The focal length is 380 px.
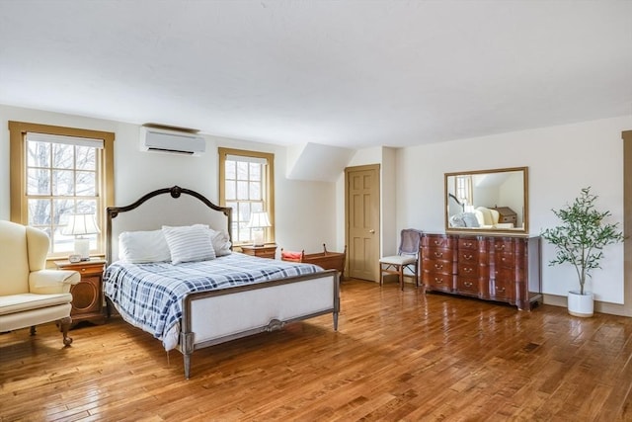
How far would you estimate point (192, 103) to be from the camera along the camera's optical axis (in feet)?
12.3

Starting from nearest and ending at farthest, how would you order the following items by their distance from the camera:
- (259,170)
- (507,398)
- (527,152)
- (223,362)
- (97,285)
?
(507,398) → (223,362) → (97,285) → (527,152) → (259,170)

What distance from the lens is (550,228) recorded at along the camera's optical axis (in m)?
4.83

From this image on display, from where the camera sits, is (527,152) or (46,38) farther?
(527,152)

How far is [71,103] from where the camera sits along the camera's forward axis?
377 centimetres

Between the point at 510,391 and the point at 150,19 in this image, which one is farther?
the point at 510,391

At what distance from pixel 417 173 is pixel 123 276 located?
15.0 feet

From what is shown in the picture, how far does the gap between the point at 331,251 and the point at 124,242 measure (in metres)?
3.74

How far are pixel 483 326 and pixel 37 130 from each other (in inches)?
204

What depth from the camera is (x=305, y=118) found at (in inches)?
171

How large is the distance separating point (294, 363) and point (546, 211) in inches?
152

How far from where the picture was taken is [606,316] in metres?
4.29

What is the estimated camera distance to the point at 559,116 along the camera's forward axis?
4.29 meters

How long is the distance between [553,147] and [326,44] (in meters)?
3.83

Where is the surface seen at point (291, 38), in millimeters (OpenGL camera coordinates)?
(-149, 1061, -2307)

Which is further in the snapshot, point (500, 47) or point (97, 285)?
point (97, 285)

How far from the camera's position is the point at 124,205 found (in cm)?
462

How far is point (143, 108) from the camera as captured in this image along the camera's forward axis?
13.0 ft

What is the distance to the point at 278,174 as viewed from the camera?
618 centimetres

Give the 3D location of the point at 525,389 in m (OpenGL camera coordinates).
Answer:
(1.42, -1.21, -2.55)

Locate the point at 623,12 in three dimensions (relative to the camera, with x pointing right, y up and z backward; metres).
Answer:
(1.68, 1.08, -2.05)

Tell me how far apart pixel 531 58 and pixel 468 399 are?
2.38 metres

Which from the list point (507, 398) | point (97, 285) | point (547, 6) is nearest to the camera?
point (547, 6)
